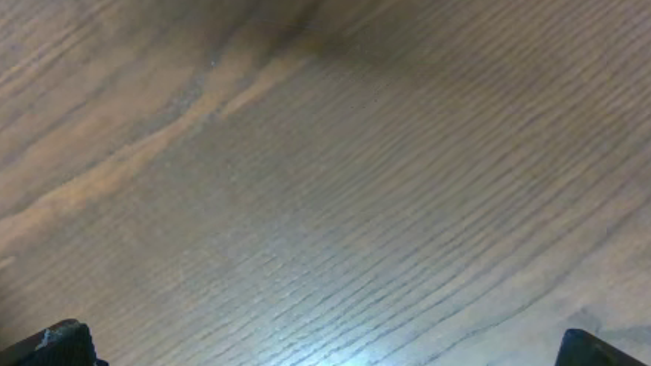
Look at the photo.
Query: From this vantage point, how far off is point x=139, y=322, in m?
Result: 0.256 meters
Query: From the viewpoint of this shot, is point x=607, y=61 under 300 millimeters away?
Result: yes
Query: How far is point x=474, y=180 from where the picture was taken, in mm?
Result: 242 millimeters
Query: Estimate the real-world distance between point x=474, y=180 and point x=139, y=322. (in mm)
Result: 191 millimeters
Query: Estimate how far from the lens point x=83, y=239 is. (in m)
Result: 0.257 meters
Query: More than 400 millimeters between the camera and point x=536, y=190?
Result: no
